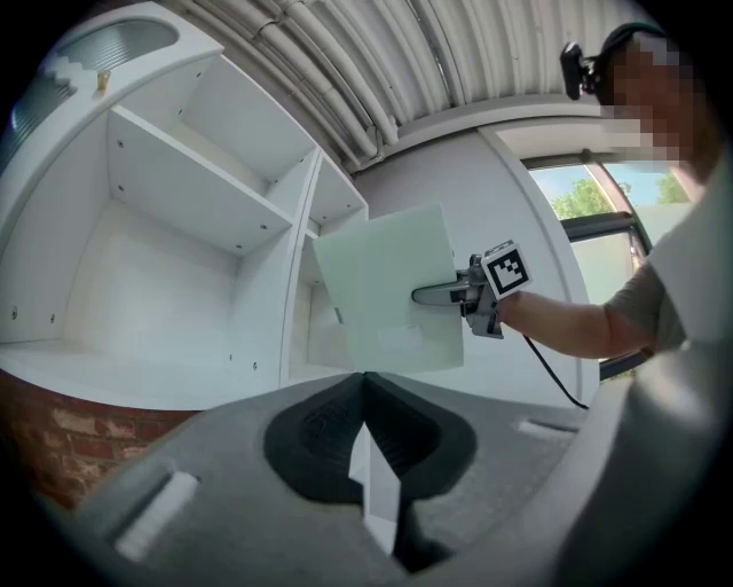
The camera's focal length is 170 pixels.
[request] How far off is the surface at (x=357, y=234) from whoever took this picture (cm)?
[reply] 29.2 centimeters.
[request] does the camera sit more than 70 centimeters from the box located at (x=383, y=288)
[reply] No
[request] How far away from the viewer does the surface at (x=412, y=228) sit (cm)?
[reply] I'd estimate 27.2 centimeters.
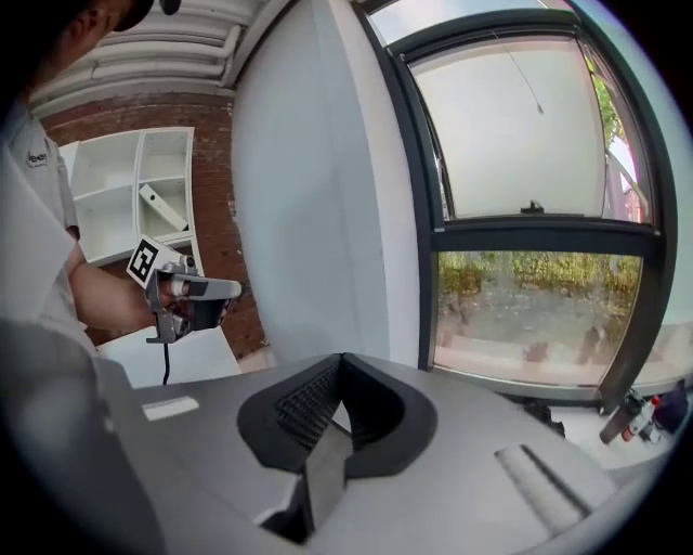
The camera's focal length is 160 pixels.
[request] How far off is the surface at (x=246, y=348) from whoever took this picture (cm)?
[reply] 112.3 centimeters.
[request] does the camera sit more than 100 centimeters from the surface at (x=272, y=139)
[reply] No
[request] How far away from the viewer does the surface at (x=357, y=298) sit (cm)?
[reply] I'd estimate 42.3 centimeters.
